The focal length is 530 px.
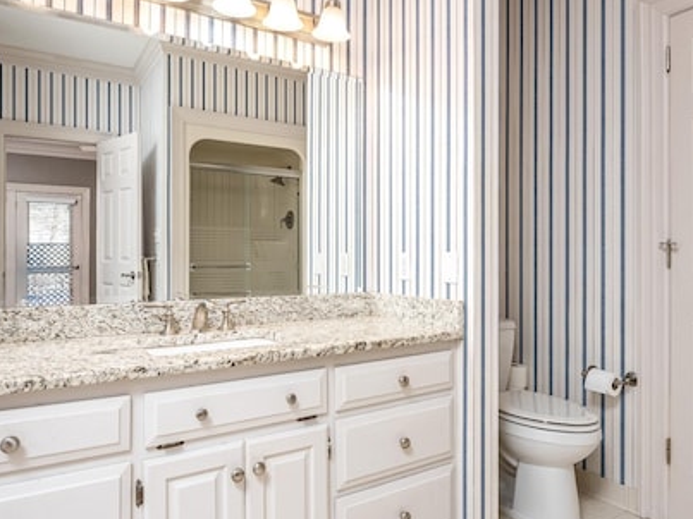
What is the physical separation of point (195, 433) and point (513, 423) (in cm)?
136

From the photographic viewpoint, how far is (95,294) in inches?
71.2

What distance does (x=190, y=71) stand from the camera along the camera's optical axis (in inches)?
79.0

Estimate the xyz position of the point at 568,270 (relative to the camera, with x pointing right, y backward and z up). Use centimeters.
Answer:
(109, -263, -5)

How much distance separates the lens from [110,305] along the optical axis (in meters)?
1.83

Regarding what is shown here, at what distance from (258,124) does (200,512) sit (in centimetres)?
146

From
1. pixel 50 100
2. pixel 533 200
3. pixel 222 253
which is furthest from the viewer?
pixel 533 200

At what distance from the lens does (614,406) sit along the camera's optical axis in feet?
7.98

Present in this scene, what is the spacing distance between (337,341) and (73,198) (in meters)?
1.02

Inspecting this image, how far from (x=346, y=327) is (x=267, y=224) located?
552mm

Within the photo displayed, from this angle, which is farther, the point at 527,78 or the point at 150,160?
the point at 527,78

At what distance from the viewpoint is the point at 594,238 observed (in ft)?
8.23

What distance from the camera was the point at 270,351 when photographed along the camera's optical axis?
4.99 feet

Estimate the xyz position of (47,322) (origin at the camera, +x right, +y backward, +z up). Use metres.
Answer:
(-0.98, -1.72, -0.20)

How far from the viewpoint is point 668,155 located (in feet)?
7.29

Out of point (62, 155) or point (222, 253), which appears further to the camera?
point (222, 253)

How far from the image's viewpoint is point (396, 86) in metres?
2.28

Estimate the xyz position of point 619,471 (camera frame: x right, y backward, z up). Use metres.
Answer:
(1.23, -2.41, -0.95)

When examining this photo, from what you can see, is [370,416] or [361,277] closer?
[370,416]

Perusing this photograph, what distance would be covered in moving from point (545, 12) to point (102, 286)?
97.6 inches

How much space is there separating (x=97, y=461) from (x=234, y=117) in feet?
4.48

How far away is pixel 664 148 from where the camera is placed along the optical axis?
7.32 ft

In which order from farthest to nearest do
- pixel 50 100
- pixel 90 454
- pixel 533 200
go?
pixel 533 200, pixel 50 100, pixel 90 454
